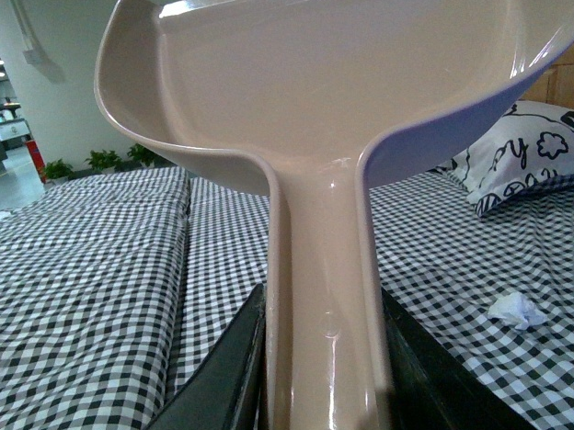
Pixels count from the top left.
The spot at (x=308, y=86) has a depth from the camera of 0.19 meters.
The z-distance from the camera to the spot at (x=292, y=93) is 0.19 meters.
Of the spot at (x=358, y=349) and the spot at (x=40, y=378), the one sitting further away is the spot at (x=40, y=378).
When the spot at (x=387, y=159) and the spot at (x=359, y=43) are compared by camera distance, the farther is the spot at (x=359, y=43).
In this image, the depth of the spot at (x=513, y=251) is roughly 0.63 meters.
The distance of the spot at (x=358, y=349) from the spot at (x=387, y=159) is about 0.06 meters.
